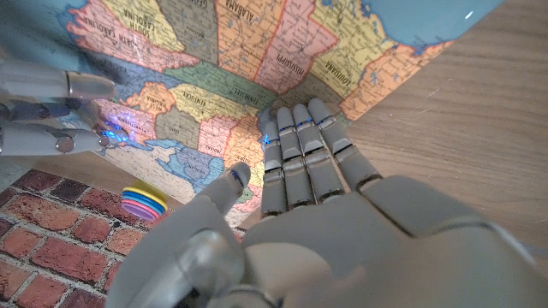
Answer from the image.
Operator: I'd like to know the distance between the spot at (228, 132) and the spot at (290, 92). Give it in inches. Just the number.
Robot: 3.1
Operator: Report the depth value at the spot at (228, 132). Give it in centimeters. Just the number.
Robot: 19.5
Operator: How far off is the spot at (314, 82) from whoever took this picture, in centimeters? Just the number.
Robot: 14.0
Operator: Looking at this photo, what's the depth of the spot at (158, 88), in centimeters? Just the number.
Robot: 17.4
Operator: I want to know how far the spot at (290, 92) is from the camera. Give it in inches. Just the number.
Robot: 5.9
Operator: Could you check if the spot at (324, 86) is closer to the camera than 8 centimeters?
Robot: Nope
